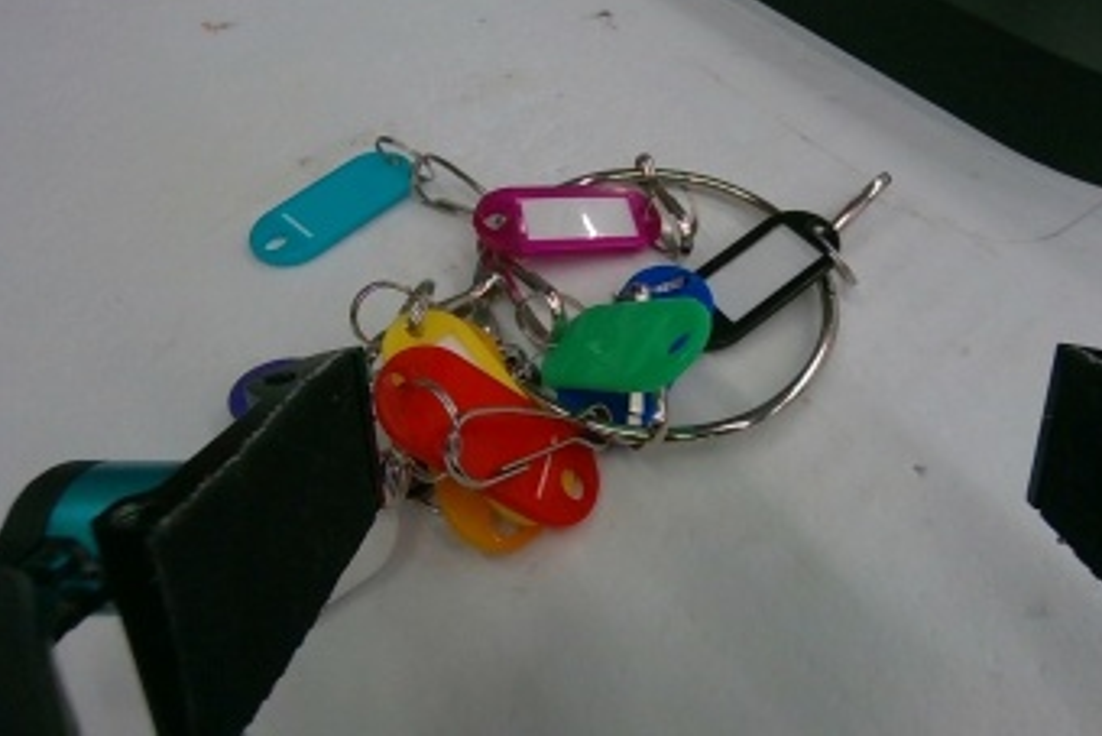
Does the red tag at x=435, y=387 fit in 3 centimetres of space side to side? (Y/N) Y
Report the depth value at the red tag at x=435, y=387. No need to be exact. 12 centimetres
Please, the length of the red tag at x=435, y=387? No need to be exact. 5 centimetres
